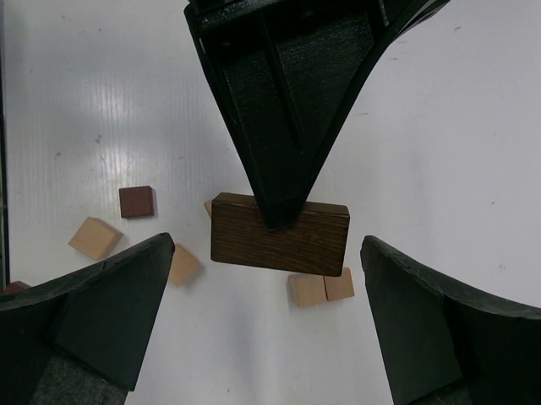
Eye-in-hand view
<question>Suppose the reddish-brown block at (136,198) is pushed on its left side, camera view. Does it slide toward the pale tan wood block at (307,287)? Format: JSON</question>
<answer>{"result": "yes"}</answer>
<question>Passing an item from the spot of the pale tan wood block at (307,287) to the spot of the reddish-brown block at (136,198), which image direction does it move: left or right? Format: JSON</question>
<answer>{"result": "left"}</answer>
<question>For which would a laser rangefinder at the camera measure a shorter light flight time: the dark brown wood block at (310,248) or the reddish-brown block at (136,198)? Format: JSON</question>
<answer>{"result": "the dark brown wood block"}</answer>
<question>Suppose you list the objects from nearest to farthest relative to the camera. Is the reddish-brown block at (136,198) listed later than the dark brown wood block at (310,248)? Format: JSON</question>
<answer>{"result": "yes"}</answer>
